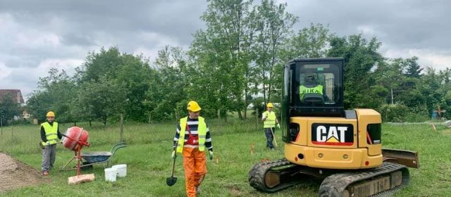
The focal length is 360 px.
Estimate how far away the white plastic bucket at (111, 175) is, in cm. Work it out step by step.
Edge pixels: (110, 167), (110, 182)
Real size ≈ 33.0 cm
Apparent size = 182 - 167 = 15 px
Distance from the camera = focal length × real size / apparent size = 360 × 33.0 / 15 = 792.0 cm
